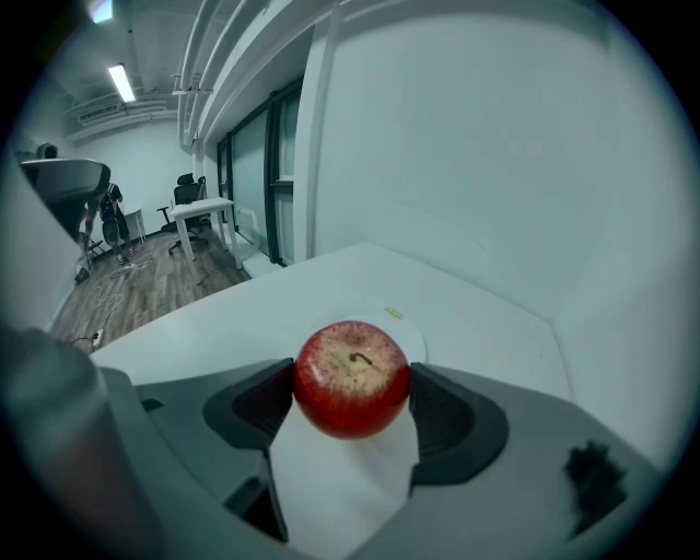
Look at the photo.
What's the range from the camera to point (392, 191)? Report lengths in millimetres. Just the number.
456
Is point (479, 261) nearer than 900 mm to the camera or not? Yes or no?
yes
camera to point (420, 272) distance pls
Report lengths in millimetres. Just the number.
398
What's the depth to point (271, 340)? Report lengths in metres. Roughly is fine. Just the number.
0.19
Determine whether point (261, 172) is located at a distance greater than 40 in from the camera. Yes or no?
yes
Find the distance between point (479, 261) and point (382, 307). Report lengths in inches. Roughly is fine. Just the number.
12
